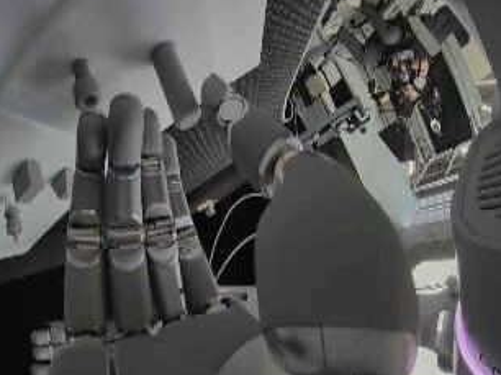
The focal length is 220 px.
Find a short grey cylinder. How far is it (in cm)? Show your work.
Position in the image: (184, 108)
Opposite edges: (161, 45), (191, 125)
Apparent span = √((191 − 161)² + (125 − 45)²) = 85 px
Physical span ≈ 4.5 cm
Depth = focal length × physical span ÷ apparent span = 220 × 4.5 ÷ 85 = 11.6 cm
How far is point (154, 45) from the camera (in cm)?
11.7
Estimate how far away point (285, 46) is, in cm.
22.9
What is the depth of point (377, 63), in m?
1.898
